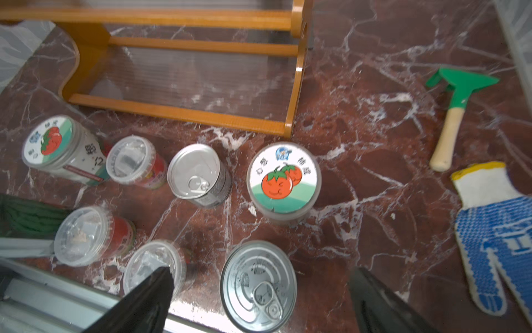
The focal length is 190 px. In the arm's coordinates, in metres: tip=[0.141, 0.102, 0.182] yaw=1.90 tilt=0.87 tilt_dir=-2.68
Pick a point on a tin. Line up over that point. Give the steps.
Tin: at (257, 280)
Where the gripper would land: (276, 263)
Offset right in the image ~ -0.019 m
Offset up in the image ~ -0.015 m
Image right, in the arm's axes = (cos(yaw), sin(yaw)) = (cos(1.90), sin(1.90)) = (-0.323, 0.946)
Image up, in the arm's axes = (-sin(yaw), cos(yaw)) = (-0.946, -0.323)
Move = offset right * image right + offset up * image up = -0.019 * (-0.323, 0.946) + (-0.015) * (-0.946, -0.323) = (0.020, -0.013) m
Target = tip + move = (0.141, 0.102) + (0.020, -0.013) = (0.161, 0.089) m
Distance to move = sqrt(0.020**2 + (-0.013)**2) = 0.024 m
Lined up before moving (within 0.02 m)? 0.024 >= 0.02, so no
